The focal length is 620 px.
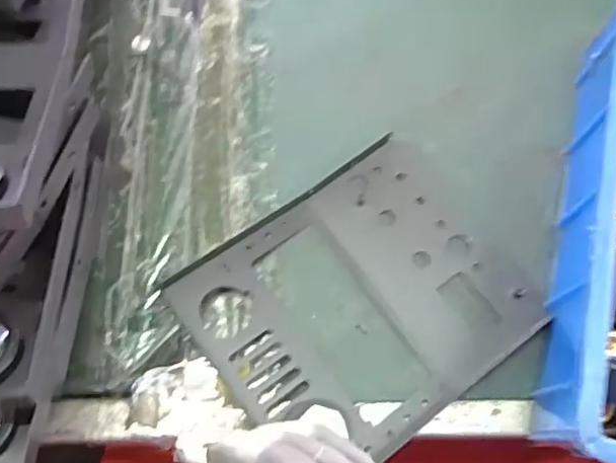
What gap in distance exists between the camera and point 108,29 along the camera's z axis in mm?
432

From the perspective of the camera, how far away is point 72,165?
1.032ft

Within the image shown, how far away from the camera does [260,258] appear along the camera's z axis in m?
0.375

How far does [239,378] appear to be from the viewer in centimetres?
34.7

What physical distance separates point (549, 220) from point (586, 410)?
149mm

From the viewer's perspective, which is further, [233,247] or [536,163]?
[536,163]

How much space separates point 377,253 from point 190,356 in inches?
5.09

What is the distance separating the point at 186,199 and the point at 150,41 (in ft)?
0.397

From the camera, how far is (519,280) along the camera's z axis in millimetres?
382

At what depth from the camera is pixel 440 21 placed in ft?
1.490

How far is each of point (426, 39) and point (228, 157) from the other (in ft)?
0.557

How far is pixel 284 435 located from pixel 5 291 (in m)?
0.167

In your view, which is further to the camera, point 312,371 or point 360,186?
point 360,186

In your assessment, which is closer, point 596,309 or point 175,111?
point 596,309

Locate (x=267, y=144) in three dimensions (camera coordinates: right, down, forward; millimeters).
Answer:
(-27, -58, 408)

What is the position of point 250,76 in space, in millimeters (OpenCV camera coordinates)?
(-39, -107, 424)

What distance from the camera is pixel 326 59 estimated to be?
43.1cm

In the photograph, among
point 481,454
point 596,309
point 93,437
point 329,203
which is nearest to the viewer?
point 596,309

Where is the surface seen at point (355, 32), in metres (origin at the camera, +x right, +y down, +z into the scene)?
(0.034, -0.142, 0.442)

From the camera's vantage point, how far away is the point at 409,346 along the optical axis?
1.207 ft

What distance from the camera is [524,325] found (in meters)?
0.368

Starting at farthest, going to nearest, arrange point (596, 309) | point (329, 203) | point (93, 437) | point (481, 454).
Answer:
point (481, 454)
point (329, 203)
point (93, 437)
point (596, 309)
